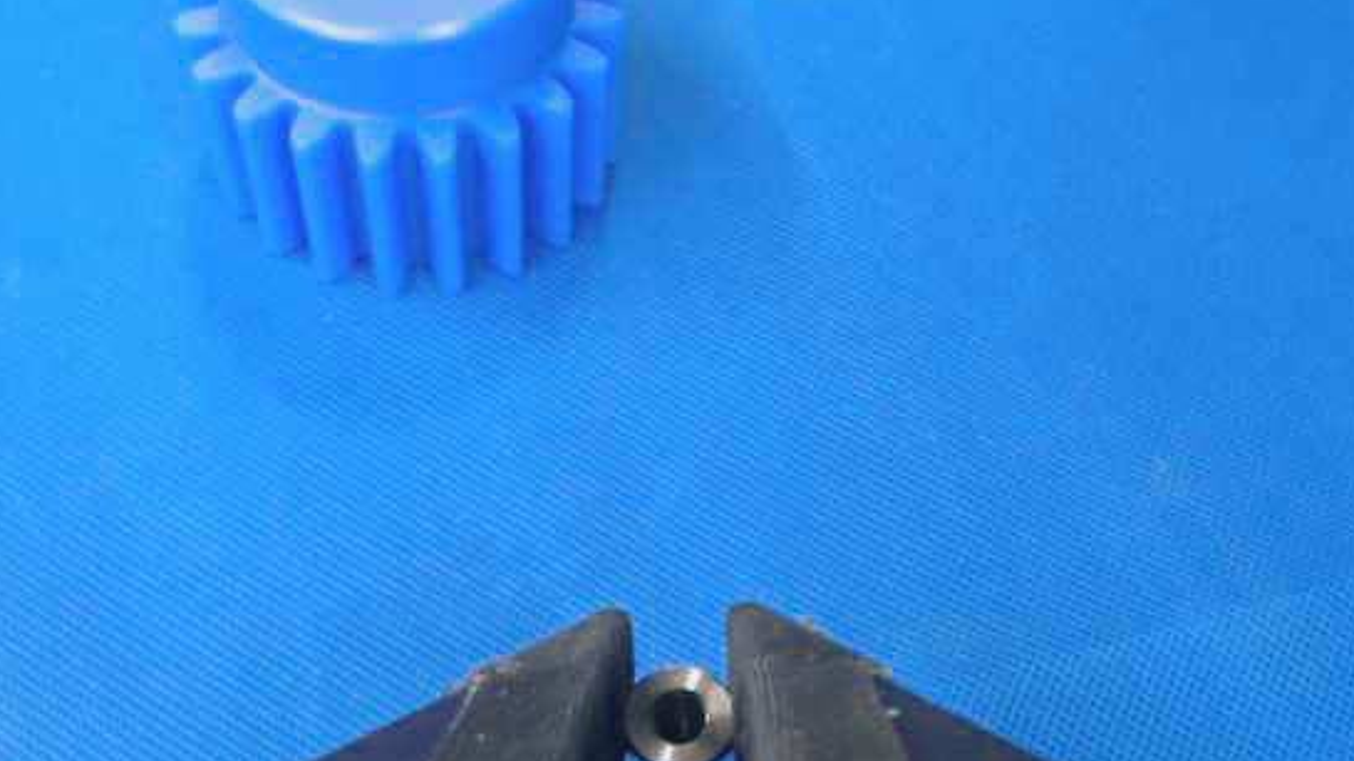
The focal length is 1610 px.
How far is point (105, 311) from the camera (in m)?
0.241
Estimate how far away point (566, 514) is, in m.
0.230
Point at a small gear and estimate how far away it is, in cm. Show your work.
Position in the image: (405, 127)
Endpoints: (209, 136), (616, 136)
Size in the image = 616 - 209 = 407 px
Real size ≈ 6.0 cm
Distance from the camera = focal length · real size / size in the image = 1610 · 6.0 / 407 = 23.7 cm
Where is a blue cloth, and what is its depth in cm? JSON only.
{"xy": [1022, 333], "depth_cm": 25.1}
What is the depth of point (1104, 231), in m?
0.263
